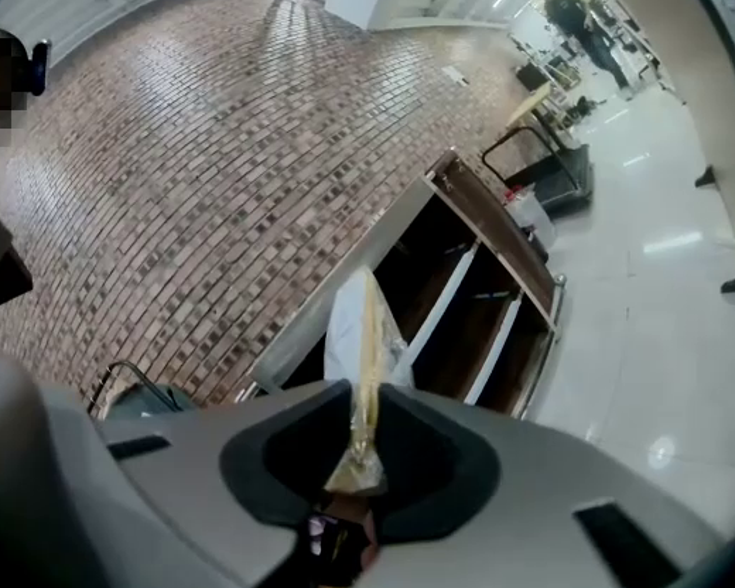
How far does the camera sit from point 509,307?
76.8 centimetres

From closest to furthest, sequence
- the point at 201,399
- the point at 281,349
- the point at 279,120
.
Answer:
the point at 281,349
the point at 201,399
the point at 279,120

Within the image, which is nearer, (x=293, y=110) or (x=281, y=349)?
(x=281, y=349)

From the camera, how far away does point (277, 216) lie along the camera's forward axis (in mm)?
959

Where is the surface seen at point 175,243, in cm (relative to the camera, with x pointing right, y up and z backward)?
(-91.9, 21.2, -79.5)

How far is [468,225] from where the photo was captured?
0.668 metres

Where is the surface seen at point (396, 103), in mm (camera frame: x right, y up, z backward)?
(228, 1440, -1241)

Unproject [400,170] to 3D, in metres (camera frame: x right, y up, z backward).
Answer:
(0.215, 0.781, -1.204)

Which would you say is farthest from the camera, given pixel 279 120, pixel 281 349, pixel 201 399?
pixel 279 120

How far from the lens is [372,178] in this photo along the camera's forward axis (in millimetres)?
1136

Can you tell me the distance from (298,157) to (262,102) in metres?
0.517

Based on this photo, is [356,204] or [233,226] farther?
[356,204]

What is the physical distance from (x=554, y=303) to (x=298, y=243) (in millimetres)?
1318

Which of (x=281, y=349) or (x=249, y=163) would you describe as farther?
(x=249, y=163)

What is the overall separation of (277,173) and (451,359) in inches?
48.50

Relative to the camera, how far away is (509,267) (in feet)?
2.358

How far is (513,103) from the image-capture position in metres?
1.937

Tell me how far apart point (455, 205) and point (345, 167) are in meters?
0.742

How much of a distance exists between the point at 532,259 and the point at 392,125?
4.097ft

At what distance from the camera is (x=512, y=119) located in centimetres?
176.6

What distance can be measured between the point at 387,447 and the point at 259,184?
1.190 m

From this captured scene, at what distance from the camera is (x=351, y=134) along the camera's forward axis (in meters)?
1.106

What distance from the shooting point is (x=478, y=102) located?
1612 millimetres
